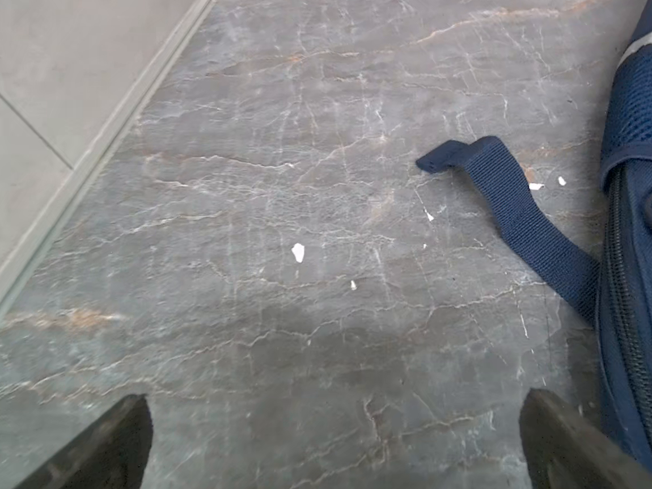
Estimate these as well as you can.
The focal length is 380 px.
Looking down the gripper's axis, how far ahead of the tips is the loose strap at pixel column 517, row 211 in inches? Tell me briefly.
Approx. 4.2 in.
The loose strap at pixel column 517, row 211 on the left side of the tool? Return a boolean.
False
